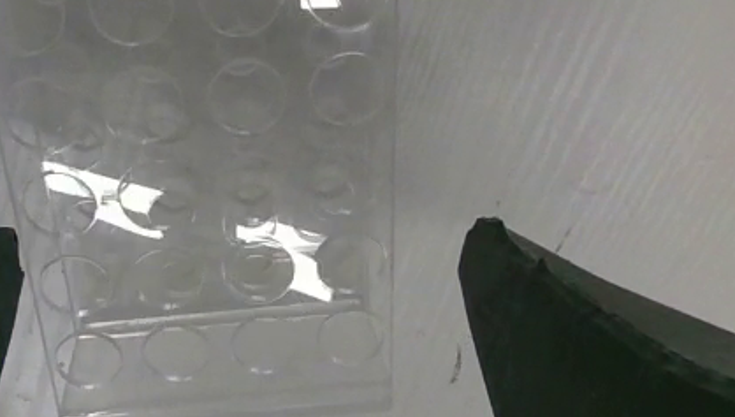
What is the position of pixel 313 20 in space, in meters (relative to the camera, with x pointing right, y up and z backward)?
(-0.012, 0.042, -0.166)

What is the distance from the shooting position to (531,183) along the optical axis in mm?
198

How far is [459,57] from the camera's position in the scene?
17.7 centimetres

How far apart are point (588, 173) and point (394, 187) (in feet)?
0.160

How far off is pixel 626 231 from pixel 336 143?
82 mm

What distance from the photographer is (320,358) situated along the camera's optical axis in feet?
0.701

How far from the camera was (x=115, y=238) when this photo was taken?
18.3cm

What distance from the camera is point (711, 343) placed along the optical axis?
9.5 cm

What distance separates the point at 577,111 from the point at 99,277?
0.409ft

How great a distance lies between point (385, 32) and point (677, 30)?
0.069 m

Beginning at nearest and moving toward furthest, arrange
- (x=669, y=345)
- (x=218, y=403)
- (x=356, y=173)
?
(x=669, y=345) < (x=356, y=173) < (x=218, y=403)

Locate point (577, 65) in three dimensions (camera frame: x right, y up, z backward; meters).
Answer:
(0.048, 0.034, -0.185)

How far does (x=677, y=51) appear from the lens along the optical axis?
0.188 m

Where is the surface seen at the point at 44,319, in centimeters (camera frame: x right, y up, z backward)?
(-8.4, -2.9, -19.0)

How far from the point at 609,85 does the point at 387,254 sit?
2.64 inches

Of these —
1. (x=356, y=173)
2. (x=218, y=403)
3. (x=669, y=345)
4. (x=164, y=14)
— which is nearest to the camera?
(x=669, y=345)

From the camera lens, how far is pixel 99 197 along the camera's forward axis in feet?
0.579

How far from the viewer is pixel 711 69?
19.2 cm

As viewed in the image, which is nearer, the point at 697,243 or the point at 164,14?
the point at 164,14

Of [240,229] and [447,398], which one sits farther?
[447,398]

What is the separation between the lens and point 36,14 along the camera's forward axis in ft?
0.499

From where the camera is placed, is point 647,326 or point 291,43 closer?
point 647,326
